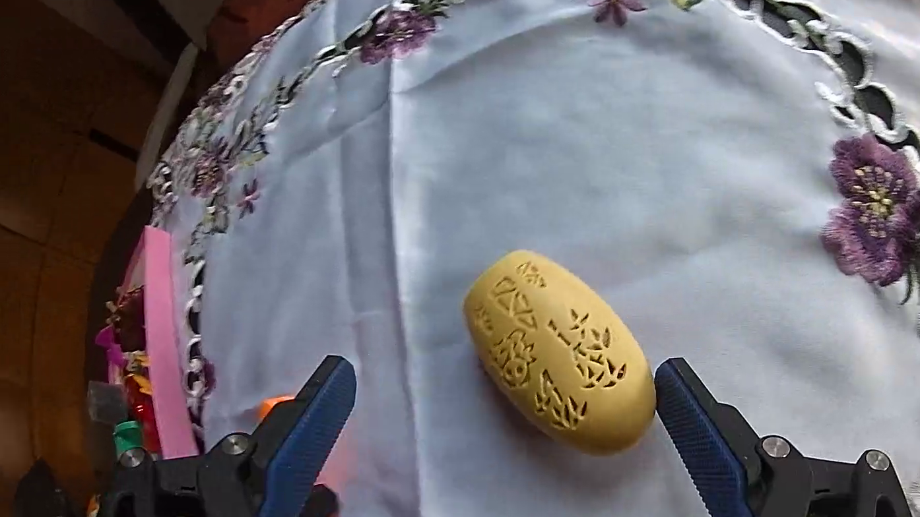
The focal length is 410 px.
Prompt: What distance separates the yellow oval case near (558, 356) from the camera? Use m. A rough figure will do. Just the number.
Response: 0.11

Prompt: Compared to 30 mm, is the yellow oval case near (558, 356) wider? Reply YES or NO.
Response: YES

